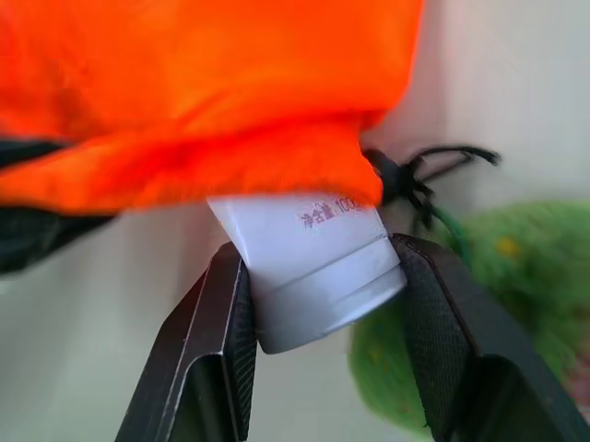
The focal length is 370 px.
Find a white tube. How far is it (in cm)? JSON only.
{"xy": [314, 266], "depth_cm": 7.8}
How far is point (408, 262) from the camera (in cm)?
8.3
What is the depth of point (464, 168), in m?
0.107
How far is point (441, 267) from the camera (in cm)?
7.3
